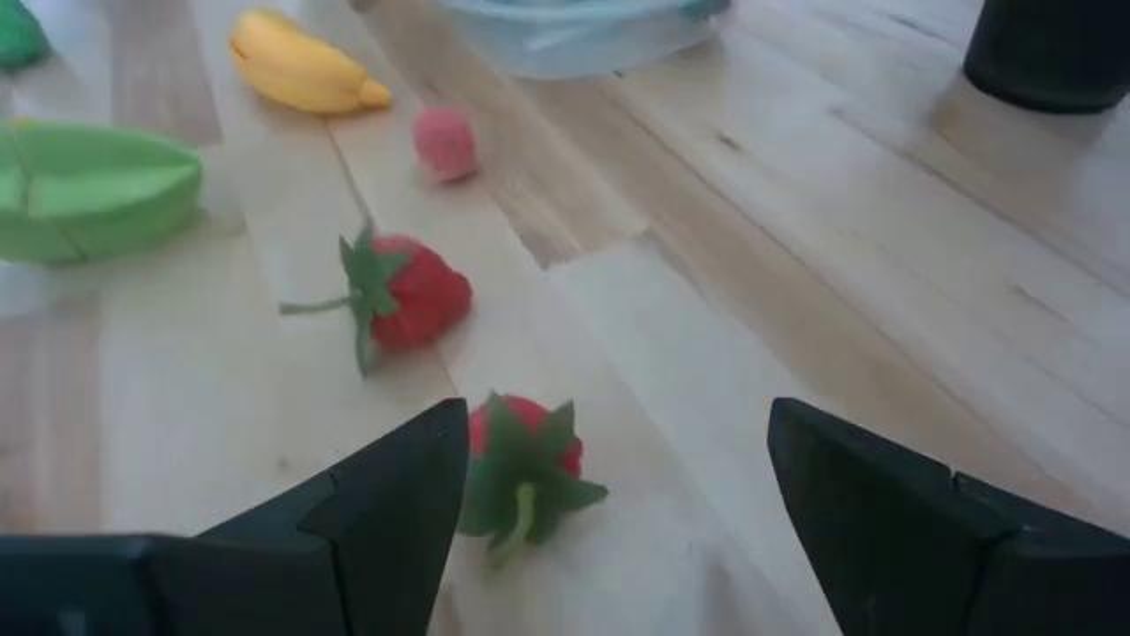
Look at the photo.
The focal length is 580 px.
width of the small pink berry at x=442, y=129: 0.022 m.
the yellow banana at x=292, y=68 tip-to-tip length: 0.070 m.
the yellow banana at x=292, y=68 width estimate: 0.031 m.
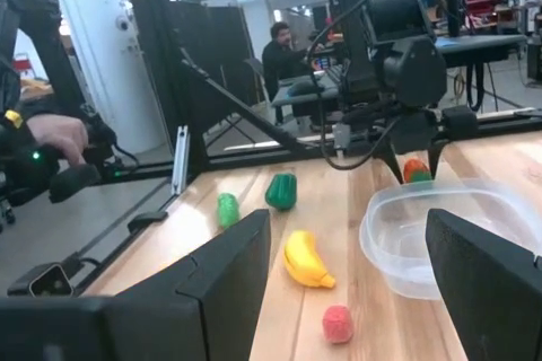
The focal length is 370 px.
width of the green toy vegetable at x=282, y=187: 0.044 m.
